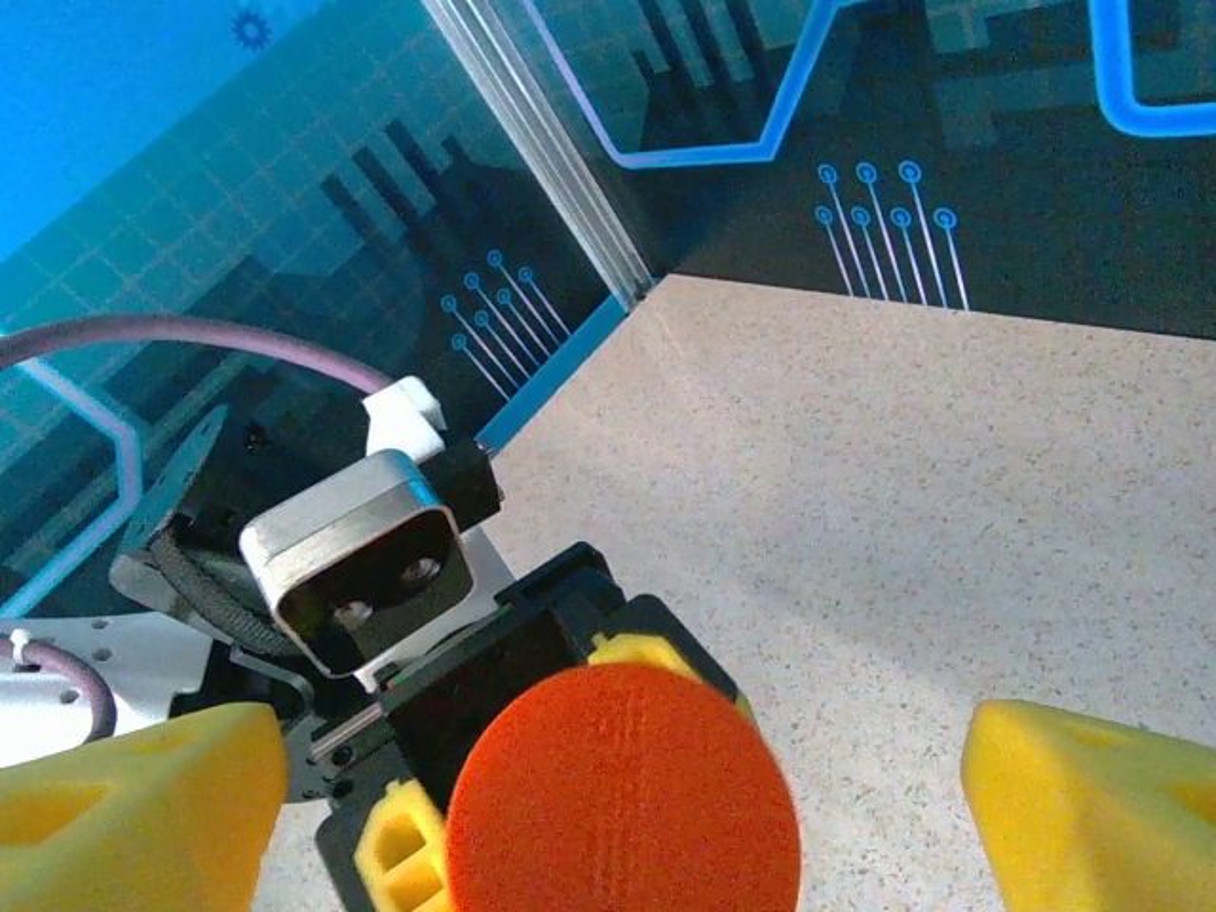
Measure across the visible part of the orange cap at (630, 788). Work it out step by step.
True size: about 4.6 cm
Edge pixels: (456, 788), (785, 788)
Size in pixels = 785 - 456 = 329 px
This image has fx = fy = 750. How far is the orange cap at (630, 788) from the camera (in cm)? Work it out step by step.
Depth = focal length * true size / size in pixels = 750 * 4.6 / 329 = 10.5 cm
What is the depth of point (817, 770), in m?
0.415
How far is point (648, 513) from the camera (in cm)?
62.2
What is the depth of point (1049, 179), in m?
0.460
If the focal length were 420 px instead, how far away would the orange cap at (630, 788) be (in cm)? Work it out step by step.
Depth = focal length * true size / size in pixels = 420 * 4.6 / 329 = 5.9 cm
